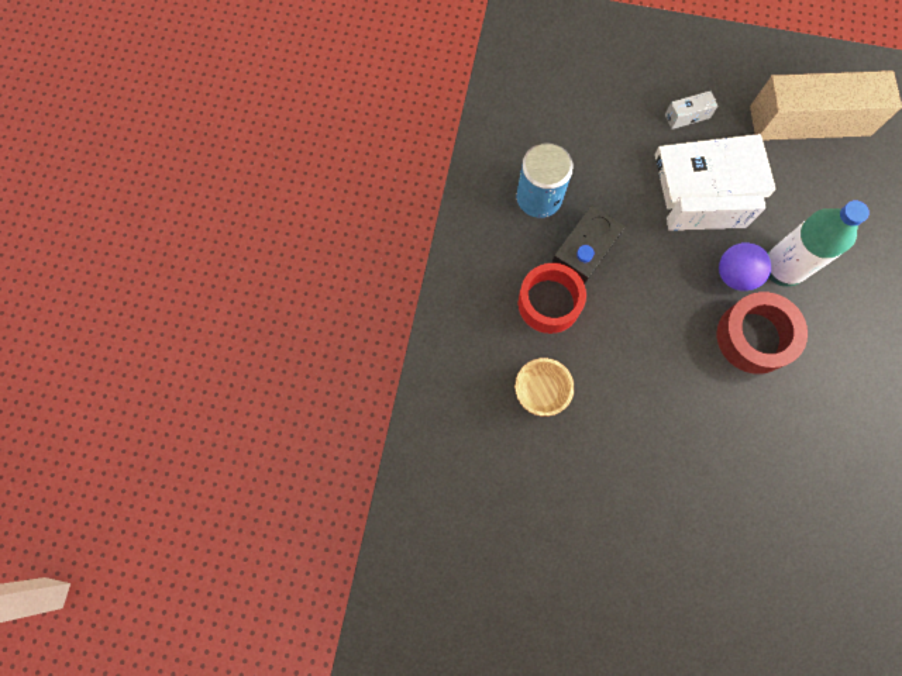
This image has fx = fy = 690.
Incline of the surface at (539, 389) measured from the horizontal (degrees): 0 degrees
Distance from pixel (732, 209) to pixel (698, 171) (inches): 4.0 inches
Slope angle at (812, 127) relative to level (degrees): 90 degrees
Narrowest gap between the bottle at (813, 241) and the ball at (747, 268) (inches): 0.4 inches
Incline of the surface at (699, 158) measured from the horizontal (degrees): 0 degrees
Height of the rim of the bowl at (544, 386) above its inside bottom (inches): 1.3 inches
